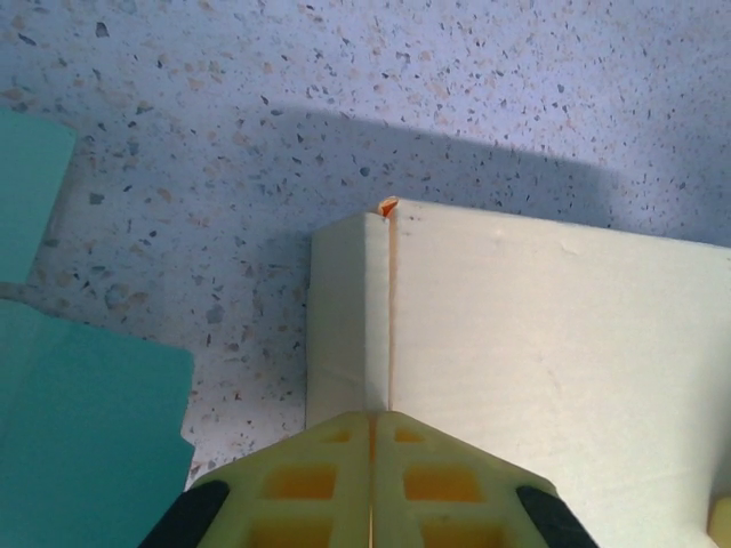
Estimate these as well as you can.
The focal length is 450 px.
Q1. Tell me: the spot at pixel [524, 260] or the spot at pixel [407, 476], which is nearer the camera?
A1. The spot at pixel [407, 476].

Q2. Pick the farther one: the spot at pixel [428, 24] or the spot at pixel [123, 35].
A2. The spot at pixel [428, 24].

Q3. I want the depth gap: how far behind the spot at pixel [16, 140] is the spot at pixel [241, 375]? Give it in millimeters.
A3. 28 millimetres.

